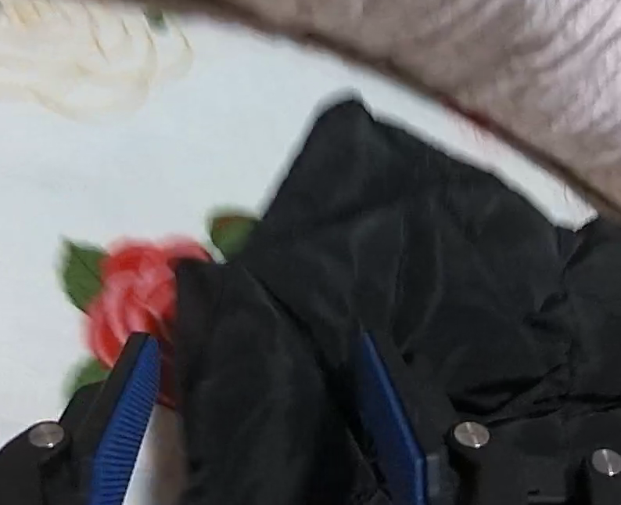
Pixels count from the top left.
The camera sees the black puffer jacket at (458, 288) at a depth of 153 mm.
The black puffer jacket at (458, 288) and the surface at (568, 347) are 53 mm apart.
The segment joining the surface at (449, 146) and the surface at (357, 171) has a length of 276 mm.
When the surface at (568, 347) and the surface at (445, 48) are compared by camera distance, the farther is the surface at (445, 48).
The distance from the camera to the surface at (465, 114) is 467 mm.
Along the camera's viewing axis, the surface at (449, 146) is 415 mm out.
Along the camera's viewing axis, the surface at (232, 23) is 391 mm out.
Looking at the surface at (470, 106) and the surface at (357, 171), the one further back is the surface at (470, 106).
